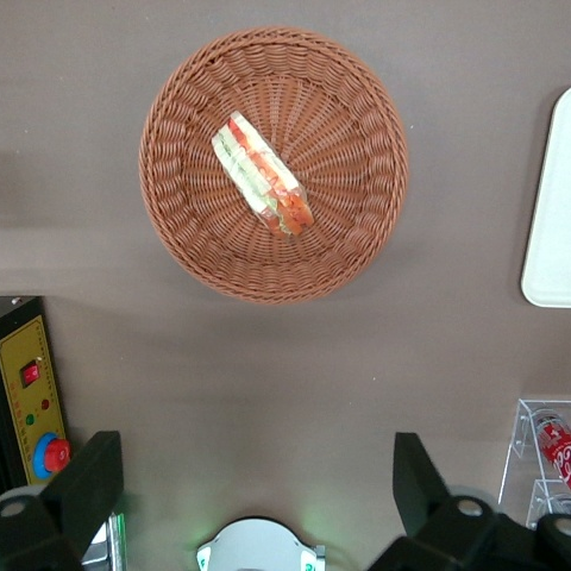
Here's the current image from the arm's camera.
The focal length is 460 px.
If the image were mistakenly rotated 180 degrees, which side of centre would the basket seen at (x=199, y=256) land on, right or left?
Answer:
right
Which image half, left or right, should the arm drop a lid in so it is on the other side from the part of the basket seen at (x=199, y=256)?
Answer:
right
